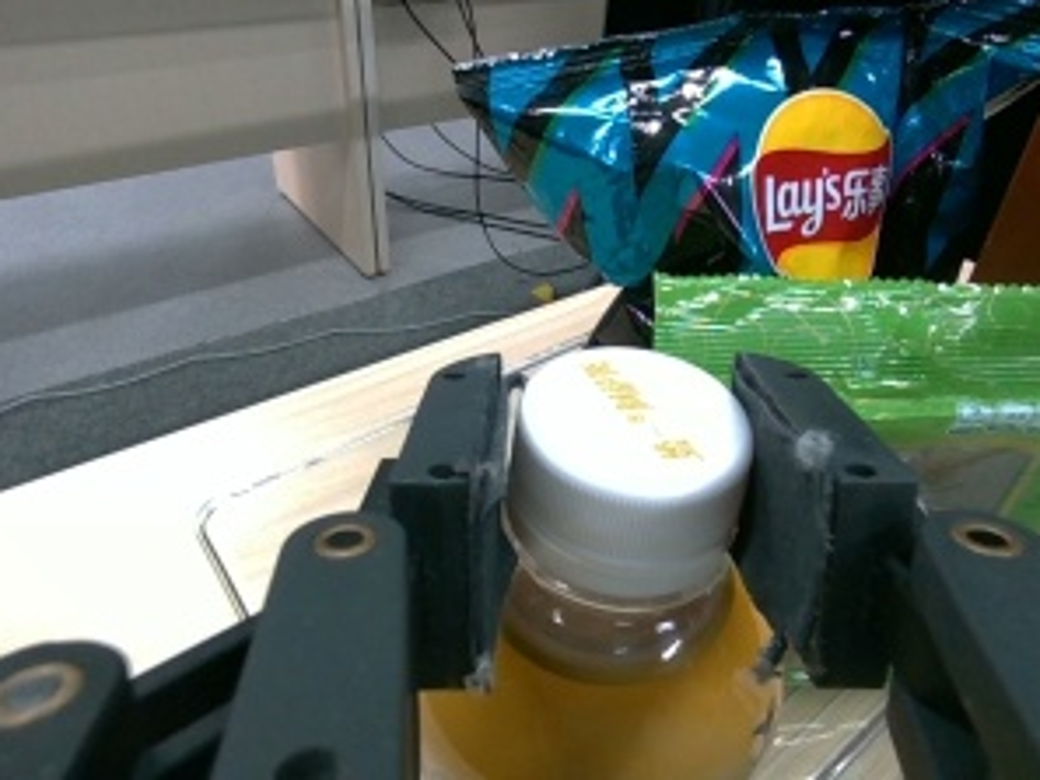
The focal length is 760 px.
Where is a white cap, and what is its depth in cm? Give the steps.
Location: (632, 452)
Opposite edges: (511, 450), (741, 496)
Apparent size = sqrt((741 - 511)**2 + (496 - 450)**2) = 235 px
Actual size ~ 2.6 cm
Depth = focal length * actual size / apparent size = 760 * 2.6 / 235 = 8.4 cm
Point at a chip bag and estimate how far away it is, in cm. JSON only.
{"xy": [751, 141], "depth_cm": 19.3}
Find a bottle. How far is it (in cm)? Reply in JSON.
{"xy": [632, 694], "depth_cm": 8.5}
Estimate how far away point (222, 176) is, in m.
2.119
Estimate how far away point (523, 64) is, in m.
0.193
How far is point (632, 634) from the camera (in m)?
0.084
